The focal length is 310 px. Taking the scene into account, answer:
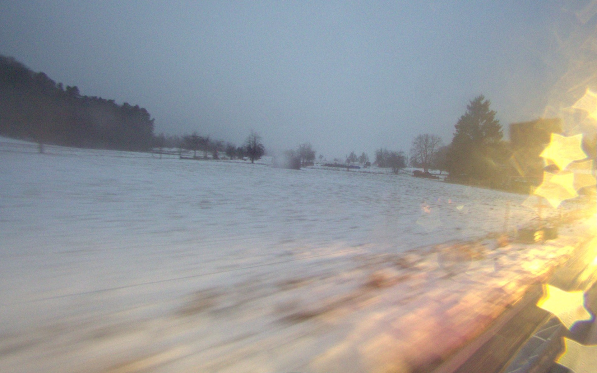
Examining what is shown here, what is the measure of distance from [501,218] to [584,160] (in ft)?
235

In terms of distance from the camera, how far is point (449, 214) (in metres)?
15.1

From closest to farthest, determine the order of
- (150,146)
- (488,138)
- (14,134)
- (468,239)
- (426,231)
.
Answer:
(468,239), (426,231), (14,134), (488,138), (150,146)

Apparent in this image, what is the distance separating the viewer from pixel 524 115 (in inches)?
364

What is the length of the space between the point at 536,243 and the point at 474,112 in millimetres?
67824

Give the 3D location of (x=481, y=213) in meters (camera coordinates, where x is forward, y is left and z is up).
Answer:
(16.90, -10.24, -1.59)

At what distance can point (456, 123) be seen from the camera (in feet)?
223

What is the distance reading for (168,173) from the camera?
80.8 ft

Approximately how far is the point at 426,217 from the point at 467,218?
7.38 ft

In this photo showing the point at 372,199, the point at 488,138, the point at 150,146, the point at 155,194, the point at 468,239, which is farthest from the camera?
the point at 150,146

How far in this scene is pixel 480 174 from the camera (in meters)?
67.9

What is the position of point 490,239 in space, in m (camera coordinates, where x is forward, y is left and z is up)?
(9.00, -5.73, -1.57)

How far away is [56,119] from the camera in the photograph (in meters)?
41.5

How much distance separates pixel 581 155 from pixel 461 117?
27.1m

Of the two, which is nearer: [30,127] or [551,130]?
[551,130]

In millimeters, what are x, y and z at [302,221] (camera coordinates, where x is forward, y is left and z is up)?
(9835, -243, -1180)

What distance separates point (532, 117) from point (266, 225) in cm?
848

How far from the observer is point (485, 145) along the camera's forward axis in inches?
2471

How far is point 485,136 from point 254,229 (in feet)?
222

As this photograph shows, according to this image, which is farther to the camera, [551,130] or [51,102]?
[51,102]

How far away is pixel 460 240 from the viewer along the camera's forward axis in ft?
27.8

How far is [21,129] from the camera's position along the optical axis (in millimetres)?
37282

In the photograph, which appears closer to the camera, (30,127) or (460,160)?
(30,127)
